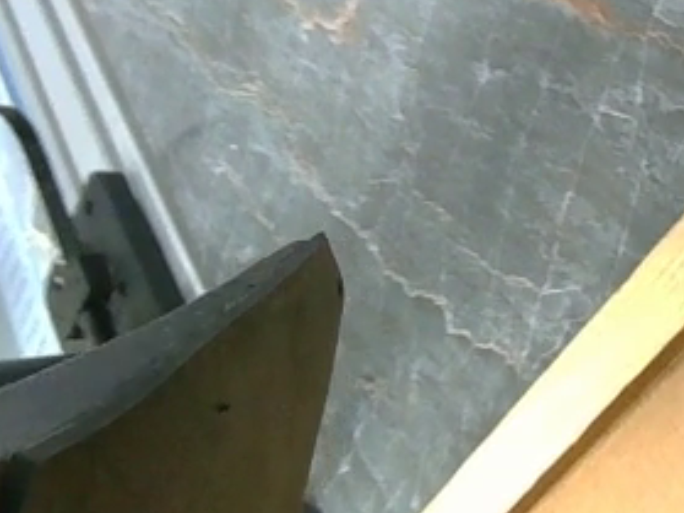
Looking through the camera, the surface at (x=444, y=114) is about 266 millimeters away.
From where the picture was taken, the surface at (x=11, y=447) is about 87 millimeters away.
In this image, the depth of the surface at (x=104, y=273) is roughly 404 millimeters.
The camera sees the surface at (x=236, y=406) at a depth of 118 millimeters.
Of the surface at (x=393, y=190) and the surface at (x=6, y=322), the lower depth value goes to the surface at (x=393, y=190).
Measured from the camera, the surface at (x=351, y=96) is 299 millimeters away.
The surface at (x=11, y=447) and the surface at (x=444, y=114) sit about 192 millimeters from each other.
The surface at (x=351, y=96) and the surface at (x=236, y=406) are 192 millimeters apart.
